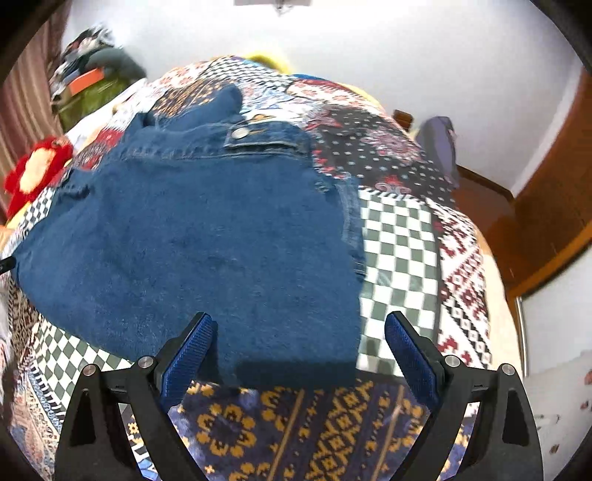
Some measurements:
Q: Please tell me the depth of the surface at (434, 104) as seen from the camera. Measure in cm. Return JSON.
A: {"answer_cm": 98.6}
Q: i need the depth for the surface at (338, 91)
Measure in cm. Return JSON.
A: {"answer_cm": 44.4}
Q: The surface at (216, 424) and the surface at (187, 149): which one is nearer to the camera? Return JSON.
A: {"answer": "surface at (216, 424)"}
Q: For the log: distance between the surface at (350, 261) and the surface at (216, 424), in cm? Return JSON.
A: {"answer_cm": 16.1}
Q: What distance is the surface at (174, 187) from the camera at, in cm? Return JSON.
A: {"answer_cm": 18.2}
